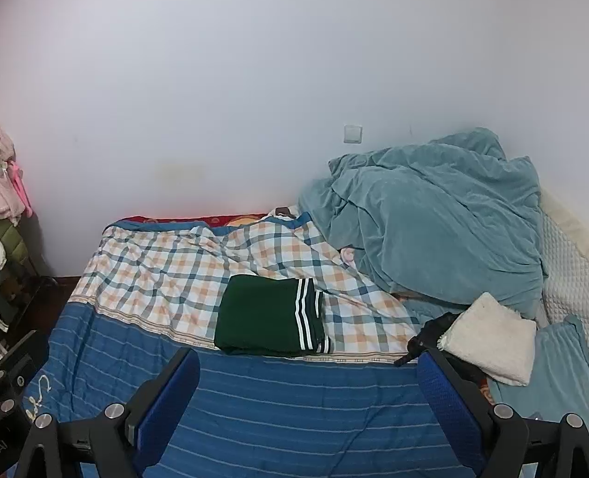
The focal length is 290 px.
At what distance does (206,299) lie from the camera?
1.108 metres

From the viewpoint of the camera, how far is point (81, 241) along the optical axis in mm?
1591

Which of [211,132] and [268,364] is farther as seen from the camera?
[211,132]

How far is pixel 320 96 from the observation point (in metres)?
1.270

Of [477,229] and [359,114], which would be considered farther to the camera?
[359,114]

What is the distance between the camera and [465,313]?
83.5cm

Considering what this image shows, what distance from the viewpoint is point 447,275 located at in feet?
3.046

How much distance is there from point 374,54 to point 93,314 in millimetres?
1728

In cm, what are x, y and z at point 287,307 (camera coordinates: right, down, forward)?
(-2.7, 25.2, 104.2)

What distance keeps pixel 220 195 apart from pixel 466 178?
4.069 ft

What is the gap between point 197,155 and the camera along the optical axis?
1.404 metres

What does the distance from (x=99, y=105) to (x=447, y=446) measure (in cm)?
209.7

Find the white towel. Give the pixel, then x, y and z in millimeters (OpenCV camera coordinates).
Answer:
(491, 343), at (655, 331, 737)

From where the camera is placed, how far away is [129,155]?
1.351m

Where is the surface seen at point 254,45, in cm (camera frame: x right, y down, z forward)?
(-19.5, -91.2, 110.5)

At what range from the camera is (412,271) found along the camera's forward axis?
0.968 m

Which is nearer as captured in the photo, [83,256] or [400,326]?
[400,326]

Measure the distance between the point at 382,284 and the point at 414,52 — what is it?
1.152 meters
